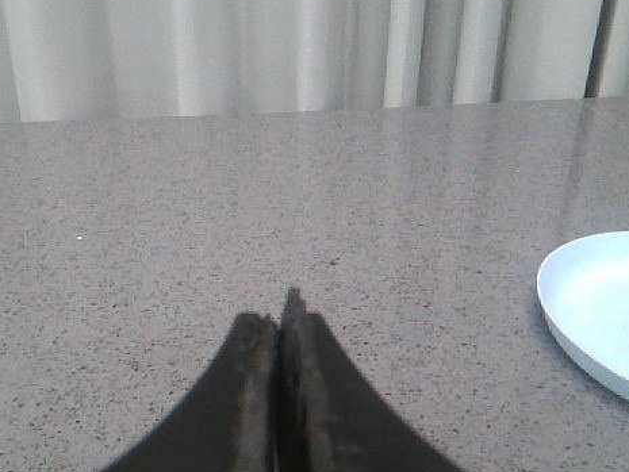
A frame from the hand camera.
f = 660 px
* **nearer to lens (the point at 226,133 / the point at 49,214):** The point at 49,214
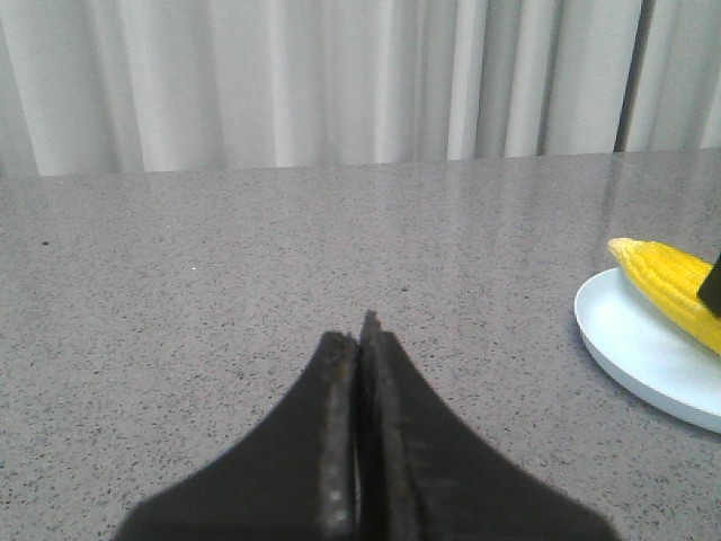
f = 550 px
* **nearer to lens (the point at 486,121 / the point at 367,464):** The point at 367,464
